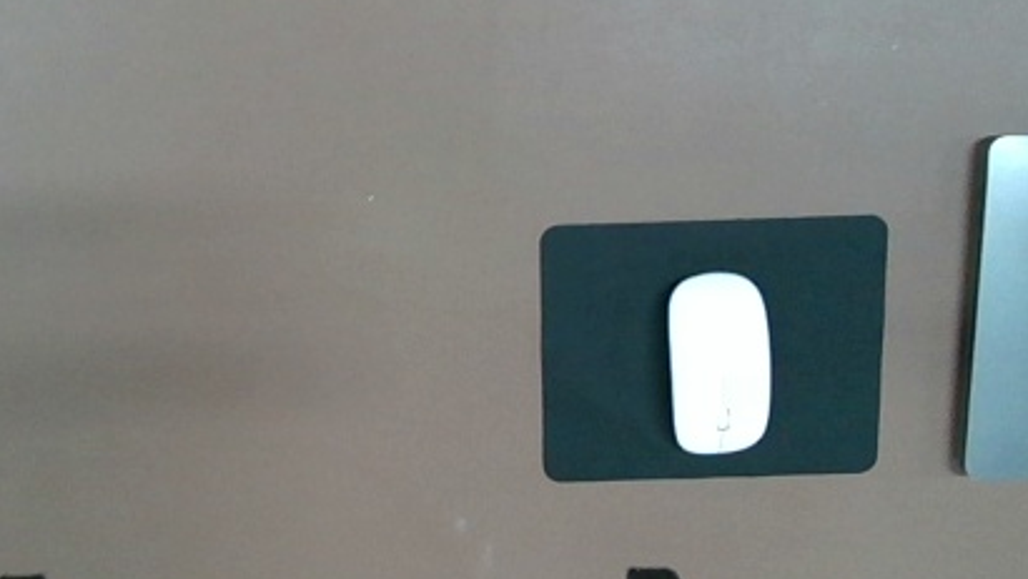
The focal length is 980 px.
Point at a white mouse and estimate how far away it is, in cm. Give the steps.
Location: (715, 309)
Opposite edges: (715, 271), (723, 452)
Size in pixels = sqrt((723 - 715)**2 + (452 - 271)**2) = 181 px
Physical size ~ 10.8 cm
Depth = focal length * physical size / size in pixels = 980 * 10.8 / 181 = 58.5 cm
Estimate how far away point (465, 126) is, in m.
0.570
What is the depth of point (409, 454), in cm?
60.4
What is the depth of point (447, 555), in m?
0.615
